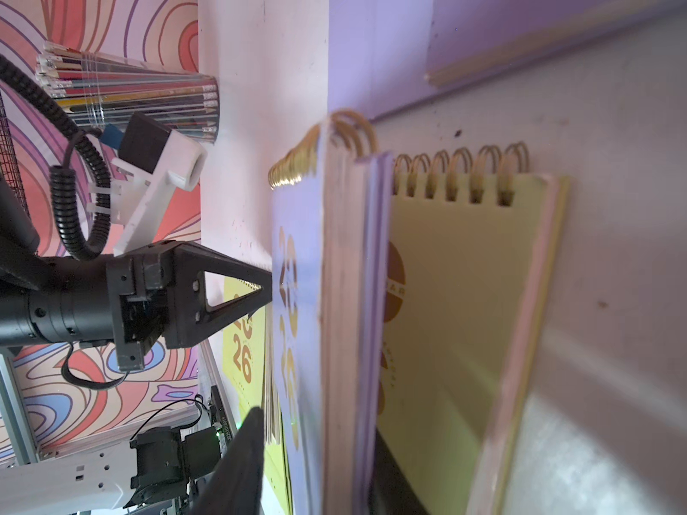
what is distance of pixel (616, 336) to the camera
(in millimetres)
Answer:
Around 81 mm.
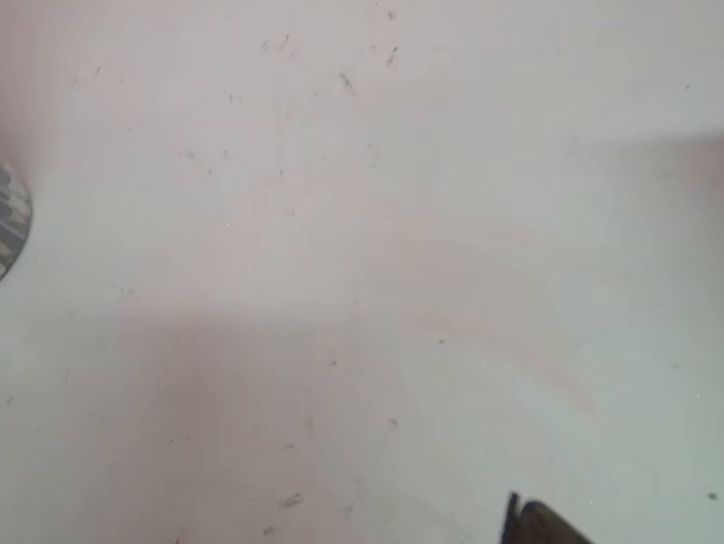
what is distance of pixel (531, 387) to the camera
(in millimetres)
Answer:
Around 231 mm.
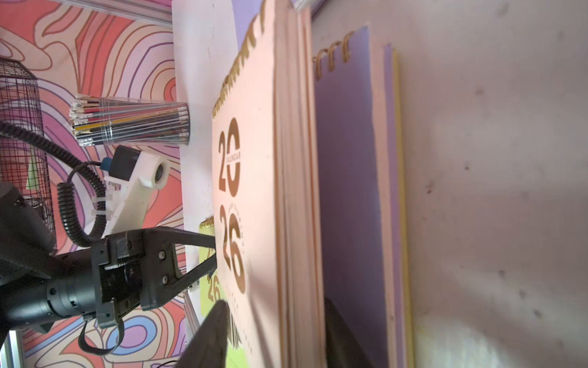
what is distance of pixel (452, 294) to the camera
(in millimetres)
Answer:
Around 96 mm.
